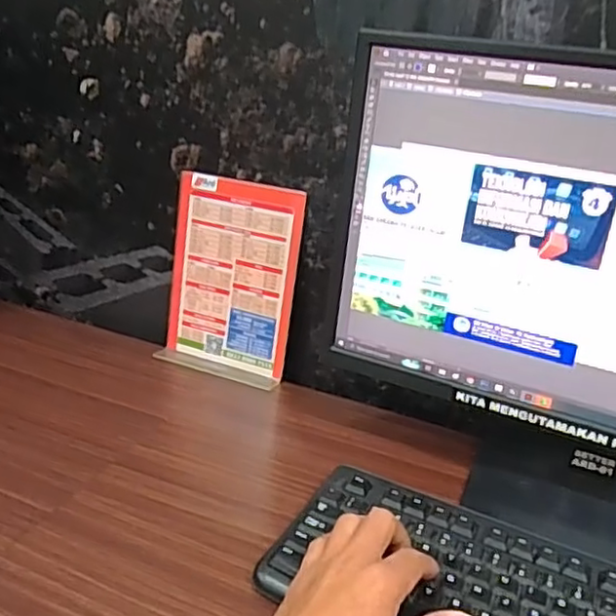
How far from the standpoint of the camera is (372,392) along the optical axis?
29.33 inches

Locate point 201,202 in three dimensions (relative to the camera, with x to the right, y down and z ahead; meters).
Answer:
(-0.119, -0.118, 0.728)

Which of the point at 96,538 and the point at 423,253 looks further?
the point at 423,253

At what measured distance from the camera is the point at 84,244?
2.714 feet

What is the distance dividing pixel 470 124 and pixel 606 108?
0.10m

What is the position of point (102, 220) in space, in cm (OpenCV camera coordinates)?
(-25.3, -10.7, 80.2)

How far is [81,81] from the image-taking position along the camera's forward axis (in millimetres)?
747

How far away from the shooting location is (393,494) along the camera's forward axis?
1.733 feet

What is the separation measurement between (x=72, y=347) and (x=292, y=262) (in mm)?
296

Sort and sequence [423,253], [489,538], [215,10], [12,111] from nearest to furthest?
[489,538] → [423,253] → [215,10] → [12,111]

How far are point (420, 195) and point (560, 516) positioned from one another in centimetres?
28.9

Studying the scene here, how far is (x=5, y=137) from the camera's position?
2.694ft

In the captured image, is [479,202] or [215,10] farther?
[215,10]

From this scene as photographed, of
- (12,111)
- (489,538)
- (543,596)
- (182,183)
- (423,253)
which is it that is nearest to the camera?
(543,596)

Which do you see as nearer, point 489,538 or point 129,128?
point 489,538

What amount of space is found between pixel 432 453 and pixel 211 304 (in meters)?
0.30

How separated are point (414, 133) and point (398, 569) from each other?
32.5 centimetres

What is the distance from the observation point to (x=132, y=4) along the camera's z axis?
2.274 feet

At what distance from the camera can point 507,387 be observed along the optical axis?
0.55m

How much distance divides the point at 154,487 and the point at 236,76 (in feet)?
1.36

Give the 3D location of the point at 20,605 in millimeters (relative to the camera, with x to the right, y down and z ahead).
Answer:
(-185, 192, 420)

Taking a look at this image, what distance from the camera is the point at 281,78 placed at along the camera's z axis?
2.149 ft

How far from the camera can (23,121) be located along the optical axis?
0.81 m
